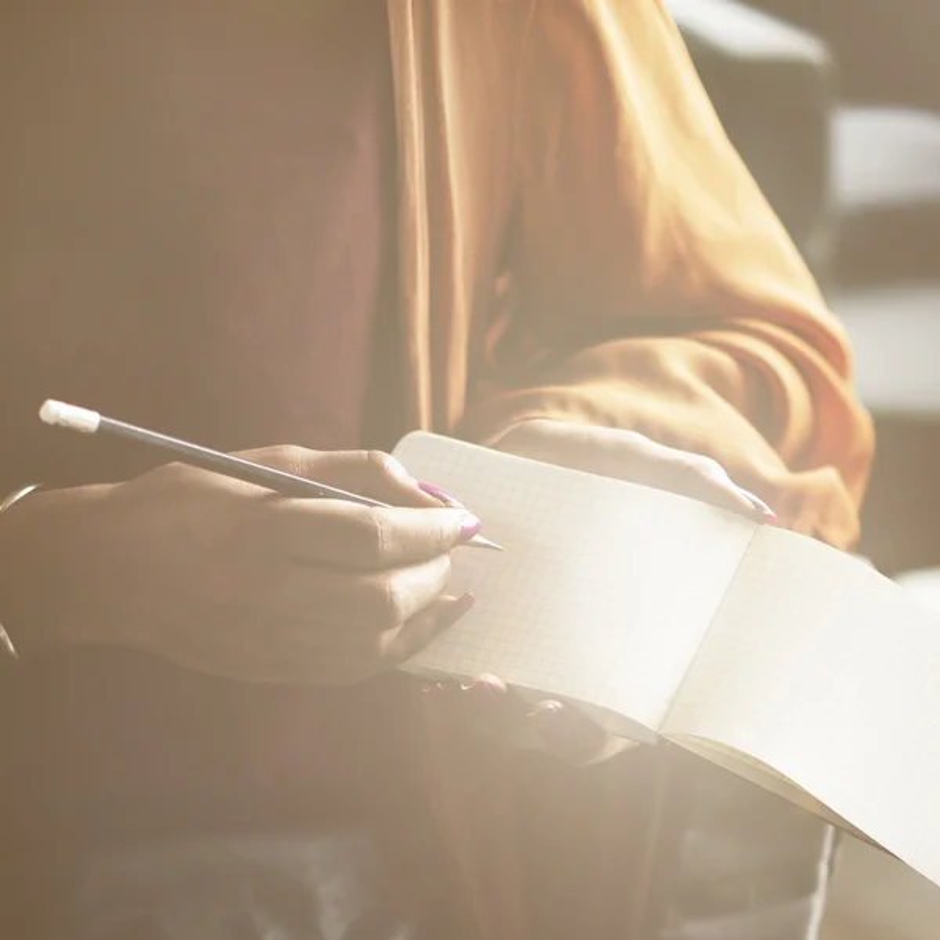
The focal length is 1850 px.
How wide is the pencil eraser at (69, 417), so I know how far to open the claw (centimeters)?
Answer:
0.8 centimeters.
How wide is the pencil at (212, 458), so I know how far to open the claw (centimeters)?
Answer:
0.6 centimeters.
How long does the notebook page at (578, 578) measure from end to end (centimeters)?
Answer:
12.8 centimeters.
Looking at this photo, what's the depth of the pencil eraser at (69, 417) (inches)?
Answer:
24.6 inches.
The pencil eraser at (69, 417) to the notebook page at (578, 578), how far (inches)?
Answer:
7.4 inches.
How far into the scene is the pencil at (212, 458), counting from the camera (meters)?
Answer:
0.637 meters.
